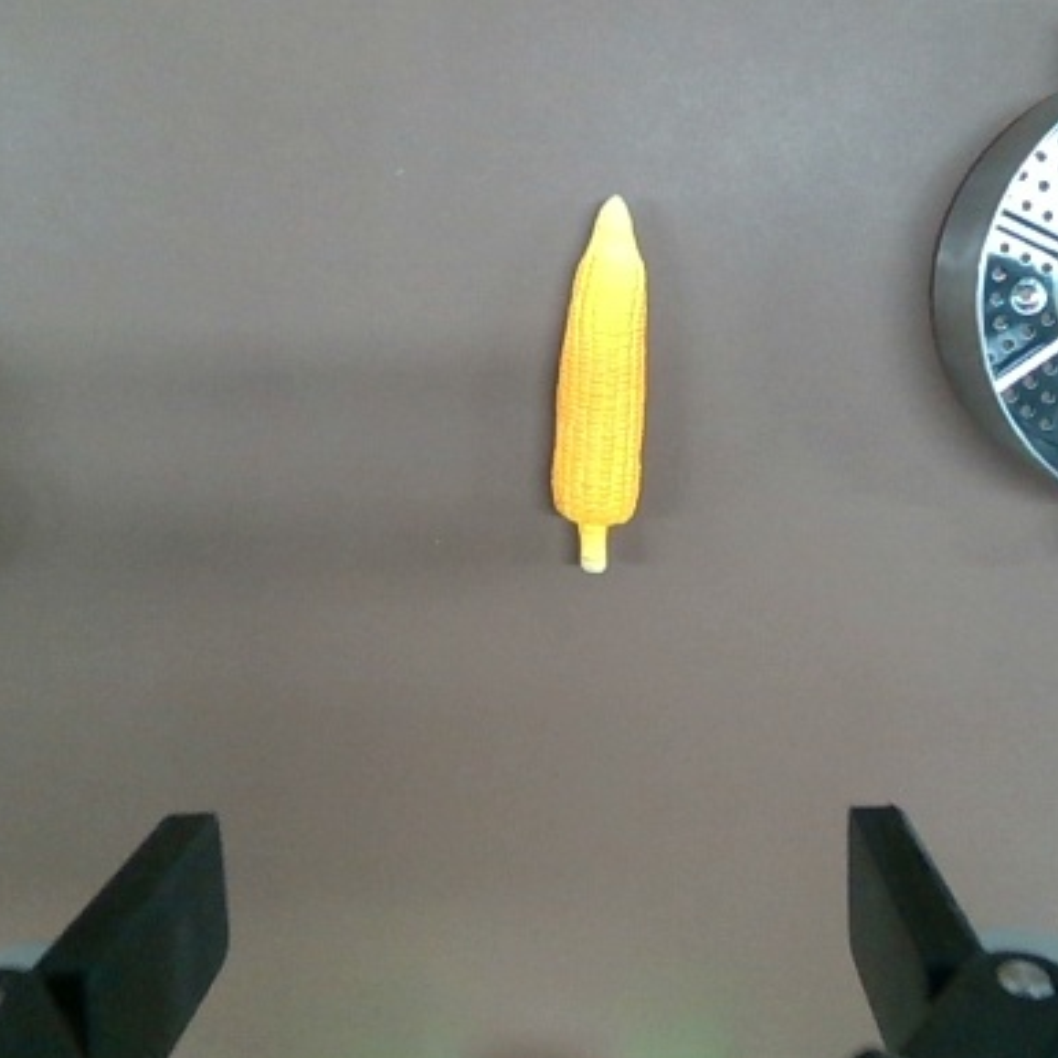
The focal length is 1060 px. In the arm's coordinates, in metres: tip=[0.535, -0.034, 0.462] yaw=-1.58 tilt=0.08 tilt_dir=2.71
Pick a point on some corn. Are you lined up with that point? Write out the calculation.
Corn: pixel (604, 426)
Going straight down, the gripper lands at: (606, 404)
Offset right in the picture ≈ -0.002 m
Offset up in the picture ≈ -0.012 m
Picture right, in the arm's axes = (cos(yaw), sin(yaw)) = (cos(-1.58), sin(-1.58)) = (-0.009, -1.000)
Picture up, in the arm's axes = (-sin(yaw), cos(yaw)) = (1.000, -0.009)
Move = offset right * picture right + offset up * picture up = -0.002 * (-0.009, -1.000) + (-0.012) * (1.000, -0.009) = (-0.012, 0.002) m
Goal = tip + move = (0.535, -0.034) + (-0.012, 0.002) = (0.523, -0.032) m
Length of the move = sqrt((-0.012)^2 + 0.002^2) = 0.012 m
Lined up (within 0.02 m)? 0.012 < 0.02, so yes
